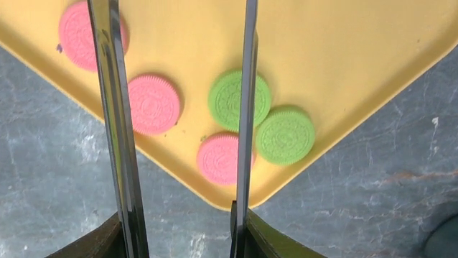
- Looking at this image, is the yellow tray @ [347, 49] to the left of the gripper? True or false?
- False
- Moving the pink macaron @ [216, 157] toward the yellow tray @ [347, 49]: is that a move to the left or to the right in this view?
- Right
- If the camera-carrying gripper advances 0.05 meters, do the fingertips stop short of the point even with the pink macaron? True or false?
- True
- In this photo, which way must the pink macaron travel vertically to reach the yellow tray @ [347, 49]: up or down?
- Up
